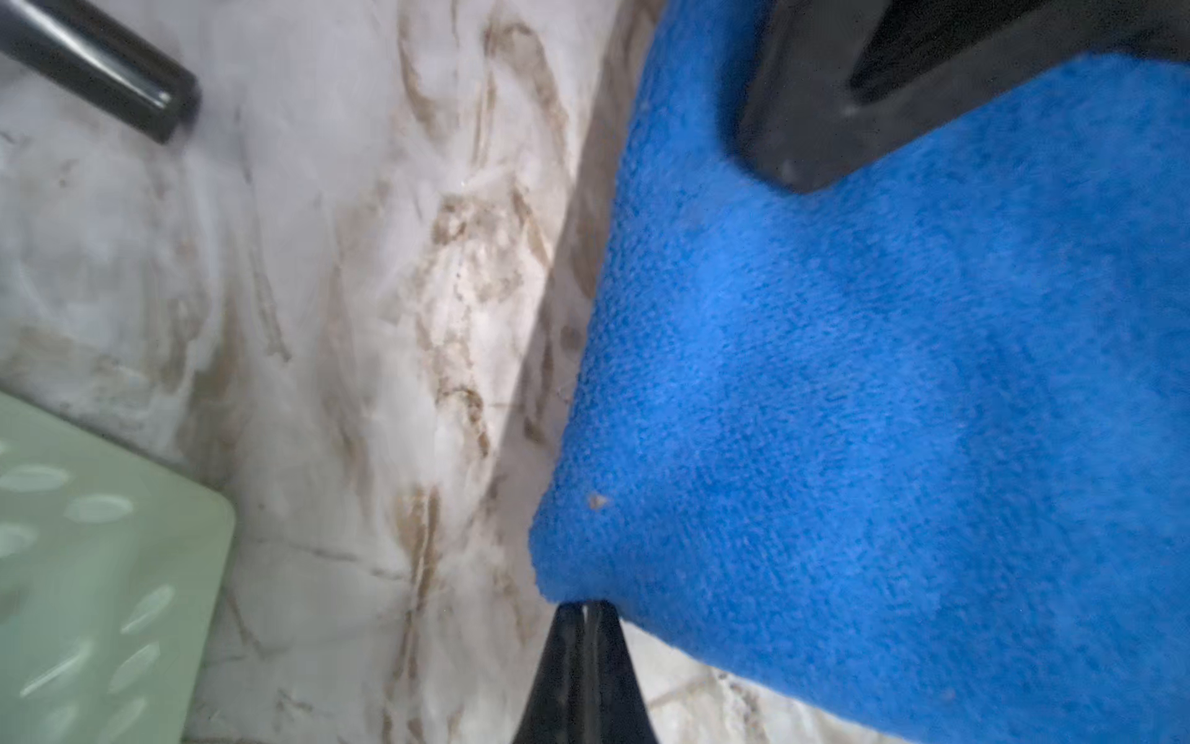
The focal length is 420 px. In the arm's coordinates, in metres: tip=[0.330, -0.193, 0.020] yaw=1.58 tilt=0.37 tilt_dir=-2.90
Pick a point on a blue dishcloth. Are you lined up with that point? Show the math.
Blue dishcloth: at (877, 432)
Where the gripper would land: (591, 600)
Offset right in the picture: about 0.054 m
Offset up in the picture: about 0.044 m
Picture right, in the arm's axes = (cos(yaw), sin(yaw)) = (cos(1.58), sin(1.58)) = (-0.009, 1.000)
Picture up, in the arm's axes = (-sin(yaw), cos(yaw)) = (-1.000, -0.009)
Move = offset right * picture right + offset up * picture up = 0.054 * (-0.009, 1.000) + 0.044 * (-1.000, -0.009) = (-0.044, 0.054) m
Goal = tip + move = (0.330, -0.193) + (-0.044, 0.054) = (0.286, -0.139) m
Length of the move = sqrt((-0.044)^2 + 0.054^2) = 0.070 m
Lined up (within 0.02 m)? 0.070 >= 0.02, so no
